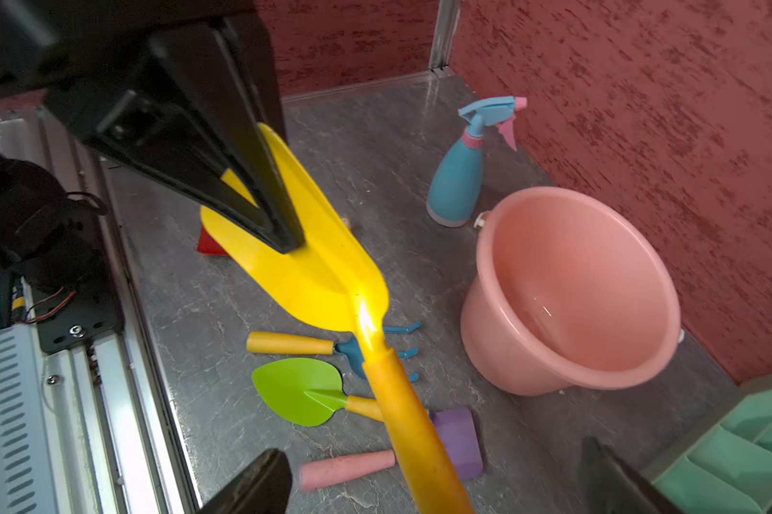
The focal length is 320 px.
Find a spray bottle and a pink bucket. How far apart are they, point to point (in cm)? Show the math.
Spray bottle: pixel (454, 189), depth ~ 49.6 cm
Pink bucket: pixel (570, 307), depth ~ 45.7 cm
Difference across the image ~ 23.1 cm
Depth difference = 49.6 - 45.7 = 3.9 cm
Distance = sqrt(difference across the image**2 + depth difference**2) = sqrt(23.1**2 + 3.9**2) = 23.4 cm
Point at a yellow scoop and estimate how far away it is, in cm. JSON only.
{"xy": [323, 281], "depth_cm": 15.1}
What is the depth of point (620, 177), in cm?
58.6
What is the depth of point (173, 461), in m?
0.34
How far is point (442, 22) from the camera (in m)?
0.76
